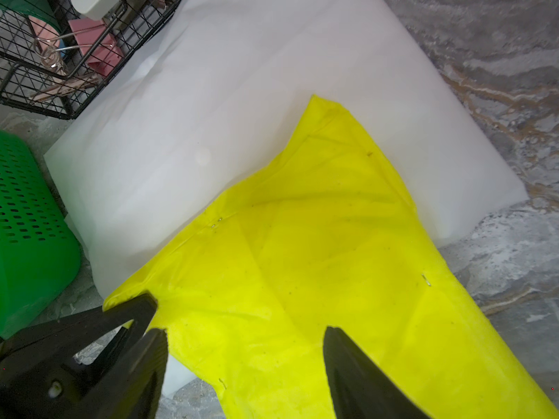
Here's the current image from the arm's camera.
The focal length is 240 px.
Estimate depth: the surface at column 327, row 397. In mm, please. 176 mm.
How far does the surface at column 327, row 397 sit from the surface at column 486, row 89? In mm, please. 227 mm.
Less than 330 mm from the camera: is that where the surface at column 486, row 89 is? Yep.
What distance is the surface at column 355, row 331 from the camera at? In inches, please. 6.8 in.
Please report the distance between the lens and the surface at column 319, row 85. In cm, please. 17.1 cm.
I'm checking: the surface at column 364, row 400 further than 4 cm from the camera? Yep.
